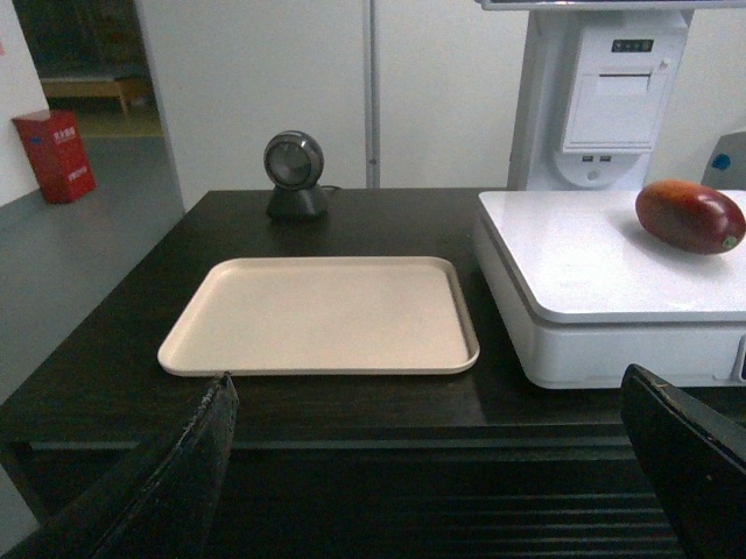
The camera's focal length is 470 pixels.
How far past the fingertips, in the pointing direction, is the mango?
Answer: 30.7 centimeters
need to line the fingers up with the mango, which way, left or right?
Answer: right
